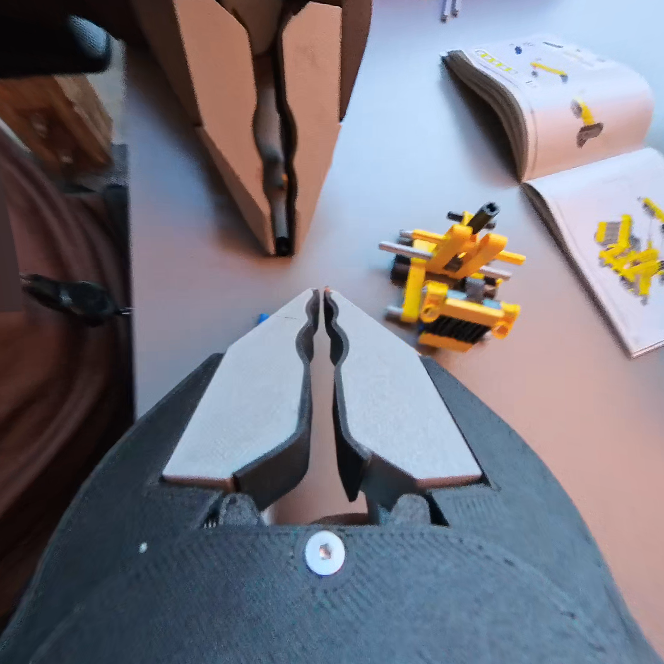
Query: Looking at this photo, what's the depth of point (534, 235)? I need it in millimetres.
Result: It's 204 mm away.
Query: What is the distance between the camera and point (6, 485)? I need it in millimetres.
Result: Roughly 192 mm.
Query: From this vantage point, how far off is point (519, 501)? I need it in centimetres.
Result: 6.2 cm, roughly.
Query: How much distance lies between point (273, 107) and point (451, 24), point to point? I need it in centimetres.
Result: Straight line: 16.2 cm.
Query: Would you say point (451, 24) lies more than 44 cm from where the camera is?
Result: No
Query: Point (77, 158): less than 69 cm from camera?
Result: No
